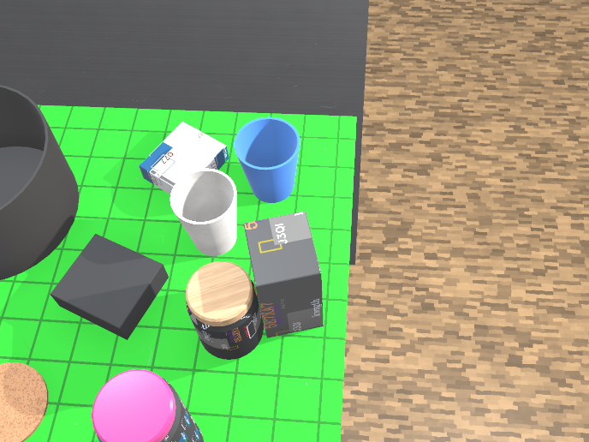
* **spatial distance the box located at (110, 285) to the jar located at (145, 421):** 22.5 centimeters.
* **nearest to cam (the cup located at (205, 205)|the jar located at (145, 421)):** The jar.
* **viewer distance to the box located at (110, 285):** 73.7 centimeters.
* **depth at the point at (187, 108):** 132.4 centimeters.
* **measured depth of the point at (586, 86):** 208.8 centimeters.
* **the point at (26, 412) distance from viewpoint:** 70.0 centimeters.
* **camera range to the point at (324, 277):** 76.6 centimeters.
